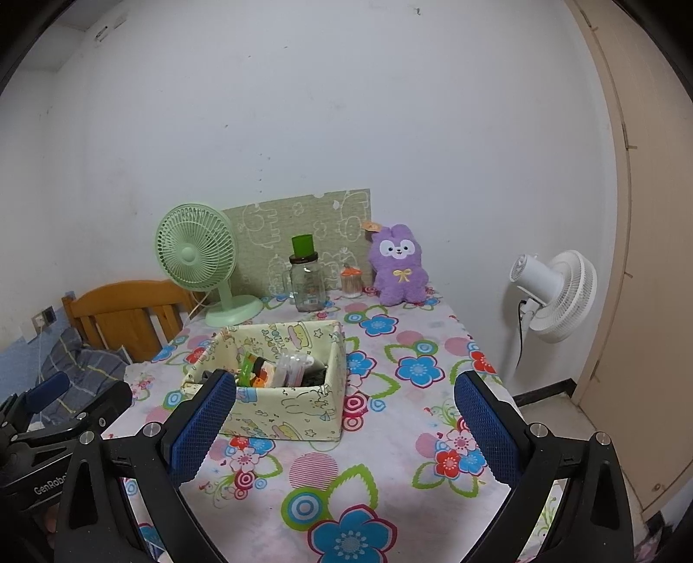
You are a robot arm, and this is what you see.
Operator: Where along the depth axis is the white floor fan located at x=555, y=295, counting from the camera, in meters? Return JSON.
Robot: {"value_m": 0.586}
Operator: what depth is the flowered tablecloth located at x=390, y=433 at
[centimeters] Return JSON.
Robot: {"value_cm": 30.6}
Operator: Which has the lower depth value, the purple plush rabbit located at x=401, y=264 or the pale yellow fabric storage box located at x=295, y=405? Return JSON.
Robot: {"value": "pale yellow fabric storage box"}
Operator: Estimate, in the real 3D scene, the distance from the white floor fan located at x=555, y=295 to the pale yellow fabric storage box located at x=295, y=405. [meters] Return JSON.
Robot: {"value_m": 0.734}
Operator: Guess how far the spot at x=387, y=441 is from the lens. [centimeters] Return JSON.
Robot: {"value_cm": 29.5}
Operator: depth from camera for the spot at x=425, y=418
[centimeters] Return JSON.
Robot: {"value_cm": 32.0}
